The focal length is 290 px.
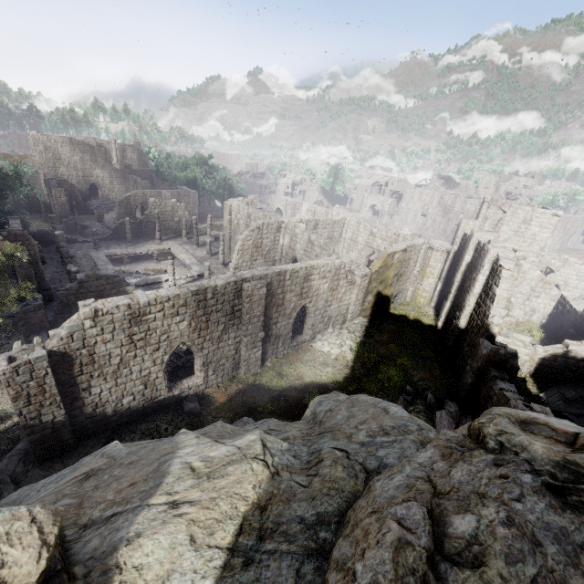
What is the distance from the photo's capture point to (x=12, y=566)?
7.75 ft

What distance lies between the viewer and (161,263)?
32.9 m

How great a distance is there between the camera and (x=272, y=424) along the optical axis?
5.91 meters

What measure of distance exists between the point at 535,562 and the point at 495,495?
0.51 metres

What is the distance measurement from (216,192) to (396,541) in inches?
2479

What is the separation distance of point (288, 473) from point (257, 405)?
12.7 m

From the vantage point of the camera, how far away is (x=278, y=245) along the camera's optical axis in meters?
28.8

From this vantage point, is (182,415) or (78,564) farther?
(182,415)

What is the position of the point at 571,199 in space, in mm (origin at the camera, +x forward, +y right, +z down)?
(76312, 73093, -24205)

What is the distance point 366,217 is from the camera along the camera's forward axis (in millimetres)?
78500

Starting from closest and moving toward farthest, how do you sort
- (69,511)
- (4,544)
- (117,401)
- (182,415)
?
(4,544), (69,511), (117,401), (182,415)

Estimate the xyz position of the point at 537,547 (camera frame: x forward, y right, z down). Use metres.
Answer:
(2.07, 1.74, 1.81)

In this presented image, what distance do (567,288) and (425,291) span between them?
14758mm

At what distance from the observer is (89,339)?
11438 mm

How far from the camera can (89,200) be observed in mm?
55188

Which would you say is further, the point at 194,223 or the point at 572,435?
the point at 194,223

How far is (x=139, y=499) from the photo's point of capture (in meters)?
3.74

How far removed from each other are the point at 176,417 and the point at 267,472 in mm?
13012

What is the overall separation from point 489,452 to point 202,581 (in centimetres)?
321

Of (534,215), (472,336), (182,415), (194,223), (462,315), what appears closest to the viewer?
(182,415)

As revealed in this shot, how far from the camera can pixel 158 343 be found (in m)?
13.6

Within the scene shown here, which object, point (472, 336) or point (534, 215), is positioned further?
point (534, 215)

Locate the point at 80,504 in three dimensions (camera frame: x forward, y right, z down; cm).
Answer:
(395, -286, 287)
